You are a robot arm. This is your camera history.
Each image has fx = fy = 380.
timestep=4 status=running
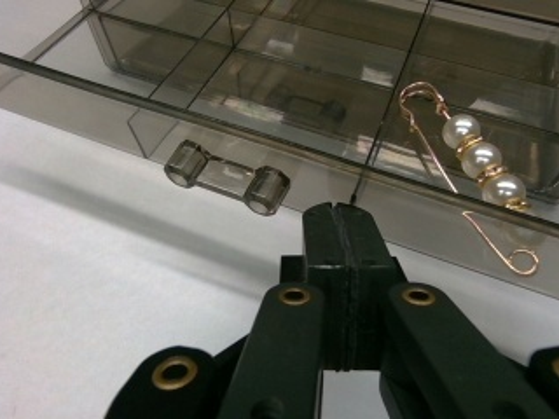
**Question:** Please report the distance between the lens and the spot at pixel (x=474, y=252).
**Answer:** 0.089 m

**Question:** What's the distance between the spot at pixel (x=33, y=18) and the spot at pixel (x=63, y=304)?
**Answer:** 0.120 m

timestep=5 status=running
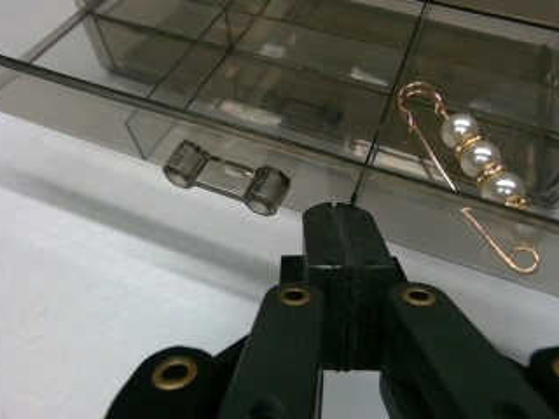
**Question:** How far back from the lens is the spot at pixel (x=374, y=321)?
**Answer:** 0.076 m

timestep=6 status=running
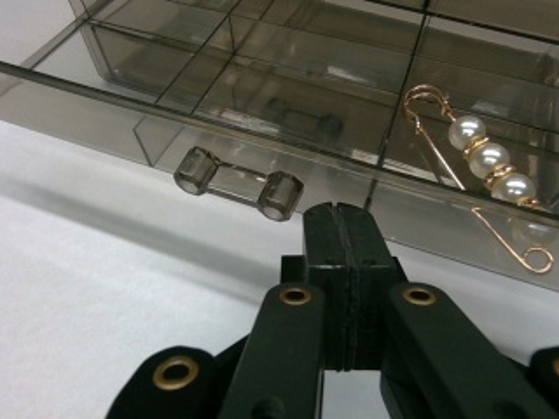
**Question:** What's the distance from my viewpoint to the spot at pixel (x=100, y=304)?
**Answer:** 0.137 m

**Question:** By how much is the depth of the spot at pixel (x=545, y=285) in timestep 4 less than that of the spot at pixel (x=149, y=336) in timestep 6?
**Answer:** 0.044 m

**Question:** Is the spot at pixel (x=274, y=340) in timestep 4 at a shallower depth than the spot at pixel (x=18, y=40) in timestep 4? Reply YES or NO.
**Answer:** YES

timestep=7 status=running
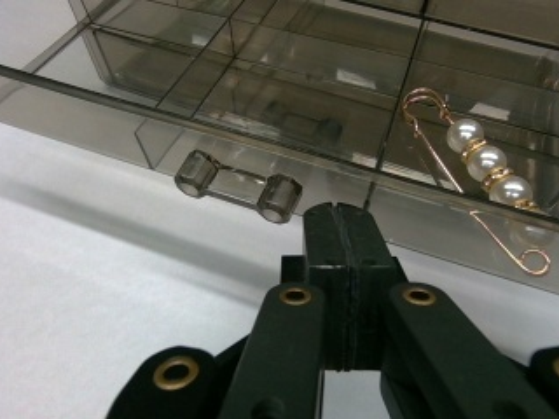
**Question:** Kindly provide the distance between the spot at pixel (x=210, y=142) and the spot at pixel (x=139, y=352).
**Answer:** 0.077 m

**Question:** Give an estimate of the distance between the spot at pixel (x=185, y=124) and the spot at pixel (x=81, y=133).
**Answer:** 0.044 m

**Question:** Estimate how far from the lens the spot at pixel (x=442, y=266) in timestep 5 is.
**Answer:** 0.141 m

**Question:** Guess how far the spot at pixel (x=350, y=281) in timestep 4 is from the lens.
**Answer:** 0.075 m

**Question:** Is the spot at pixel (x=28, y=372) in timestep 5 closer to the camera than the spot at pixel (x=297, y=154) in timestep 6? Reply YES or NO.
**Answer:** NO

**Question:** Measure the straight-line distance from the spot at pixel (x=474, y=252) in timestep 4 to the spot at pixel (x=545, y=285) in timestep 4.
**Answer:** 0.018 m

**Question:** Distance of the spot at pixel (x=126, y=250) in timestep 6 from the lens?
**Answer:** 0.149 m

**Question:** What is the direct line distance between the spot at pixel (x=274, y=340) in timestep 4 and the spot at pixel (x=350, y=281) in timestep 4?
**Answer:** 0.023 m

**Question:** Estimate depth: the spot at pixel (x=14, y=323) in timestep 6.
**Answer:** 0.133 m

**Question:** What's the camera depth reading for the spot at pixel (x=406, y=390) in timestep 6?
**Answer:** 0.066 m

